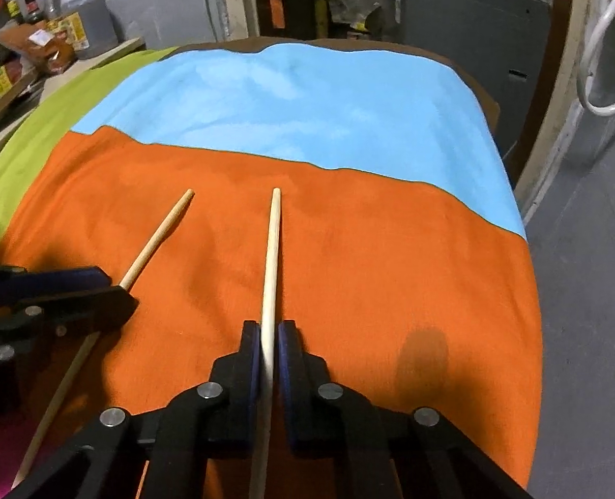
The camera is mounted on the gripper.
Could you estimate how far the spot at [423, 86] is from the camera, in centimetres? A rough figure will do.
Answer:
21 centimetres
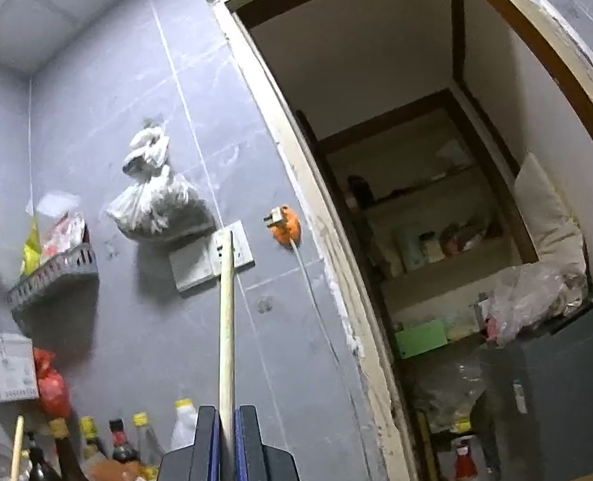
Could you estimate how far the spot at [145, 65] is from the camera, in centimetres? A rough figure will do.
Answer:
94 centimetres
